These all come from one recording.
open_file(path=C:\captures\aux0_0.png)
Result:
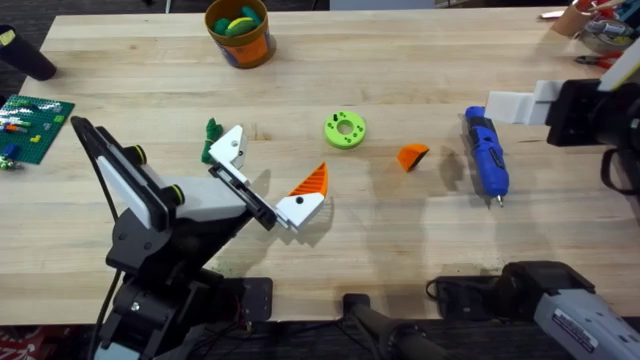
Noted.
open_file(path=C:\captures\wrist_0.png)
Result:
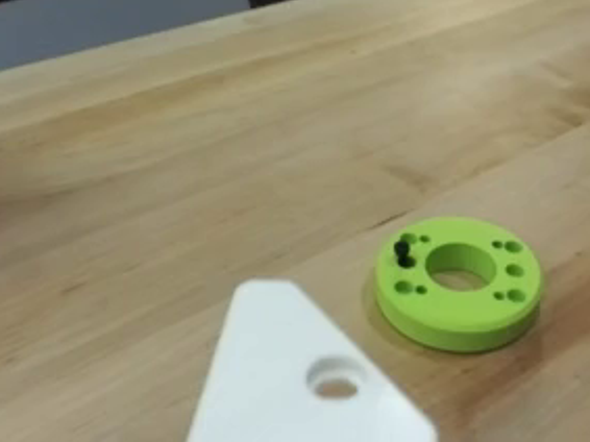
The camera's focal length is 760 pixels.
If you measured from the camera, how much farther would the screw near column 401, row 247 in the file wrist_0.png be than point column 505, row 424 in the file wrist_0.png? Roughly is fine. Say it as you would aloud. Sixty-nine millimetres
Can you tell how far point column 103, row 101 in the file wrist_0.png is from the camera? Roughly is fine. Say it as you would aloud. Five hundred seventy-five millimetres
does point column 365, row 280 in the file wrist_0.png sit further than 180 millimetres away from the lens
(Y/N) Y
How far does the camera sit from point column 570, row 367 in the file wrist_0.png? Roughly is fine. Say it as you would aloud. Three hundred fifty-nine millimetres
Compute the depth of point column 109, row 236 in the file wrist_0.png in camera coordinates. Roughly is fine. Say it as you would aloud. Four hundred fifty-five millimetres
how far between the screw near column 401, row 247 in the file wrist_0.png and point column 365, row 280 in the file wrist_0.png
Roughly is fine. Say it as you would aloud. Twenty-seven millimetres
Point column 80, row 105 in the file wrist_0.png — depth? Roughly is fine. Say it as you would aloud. Five hundred seventy millimetres
